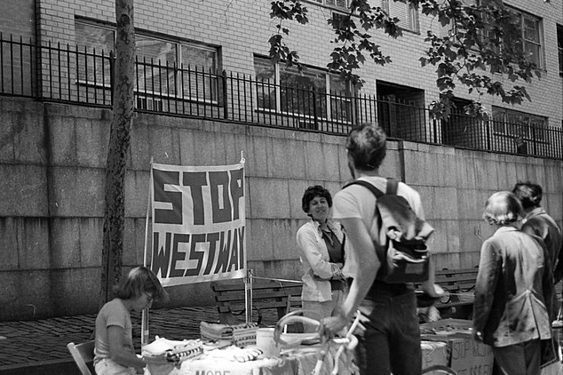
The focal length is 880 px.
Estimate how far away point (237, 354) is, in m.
5.316
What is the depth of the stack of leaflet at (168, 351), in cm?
537.1
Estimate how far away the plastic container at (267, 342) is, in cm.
527.7
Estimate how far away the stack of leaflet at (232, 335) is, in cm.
587.9
